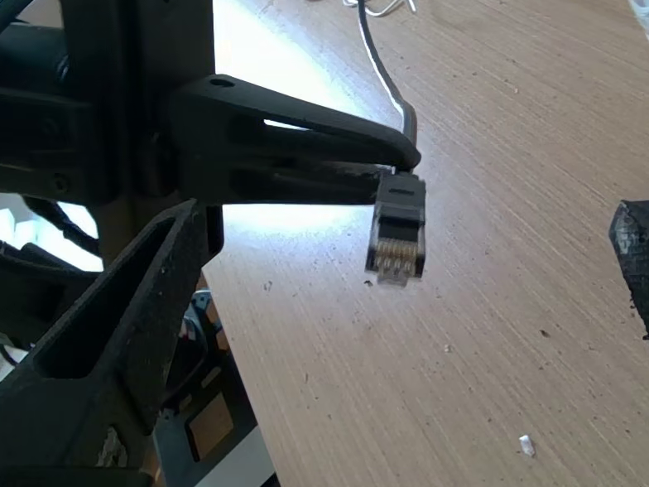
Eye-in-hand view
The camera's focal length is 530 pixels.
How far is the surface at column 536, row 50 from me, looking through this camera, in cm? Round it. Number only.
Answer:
37
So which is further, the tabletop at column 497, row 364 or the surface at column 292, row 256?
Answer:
surface at column 292, row 256
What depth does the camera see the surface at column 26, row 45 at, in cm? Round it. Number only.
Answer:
17
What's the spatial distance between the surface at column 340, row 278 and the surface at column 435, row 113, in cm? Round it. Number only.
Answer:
15
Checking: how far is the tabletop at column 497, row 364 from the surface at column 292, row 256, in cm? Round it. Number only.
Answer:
23
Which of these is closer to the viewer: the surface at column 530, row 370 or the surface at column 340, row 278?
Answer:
surface at column 530, row 370
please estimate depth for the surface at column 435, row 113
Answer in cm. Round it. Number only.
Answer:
42
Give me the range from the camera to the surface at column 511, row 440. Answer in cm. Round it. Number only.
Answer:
30
